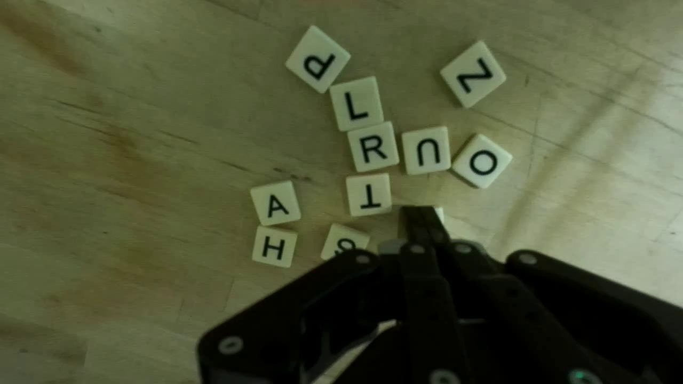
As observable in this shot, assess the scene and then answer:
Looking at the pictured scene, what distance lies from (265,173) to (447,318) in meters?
0.110

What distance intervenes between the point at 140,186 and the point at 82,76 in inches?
1.97

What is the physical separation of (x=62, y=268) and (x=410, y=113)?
0.186 meters

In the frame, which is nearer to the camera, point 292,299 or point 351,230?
point 292,299

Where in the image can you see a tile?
(439, 214)

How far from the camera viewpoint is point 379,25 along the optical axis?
0.488 ft

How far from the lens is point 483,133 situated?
0.164 meters

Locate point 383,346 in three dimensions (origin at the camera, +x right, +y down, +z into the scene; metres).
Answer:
(0.009, 0.034, 0.088)

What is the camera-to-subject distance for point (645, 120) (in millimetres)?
160

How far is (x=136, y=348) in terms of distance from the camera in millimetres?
216

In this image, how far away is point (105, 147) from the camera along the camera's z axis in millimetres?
171

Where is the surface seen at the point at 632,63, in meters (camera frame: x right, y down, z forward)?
(0.112, -0.051, 0.152)

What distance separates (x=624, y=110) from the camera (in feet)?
0.521

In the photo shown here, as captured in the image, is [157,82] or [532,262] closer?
[532,262]

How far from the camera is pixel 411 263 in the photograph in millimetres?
118

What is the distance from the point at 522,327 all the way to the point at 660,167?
0.134 metres

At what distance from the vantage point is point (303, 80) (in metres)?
0.157

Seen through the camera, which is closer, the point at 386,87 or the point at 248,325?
the point at 248,325
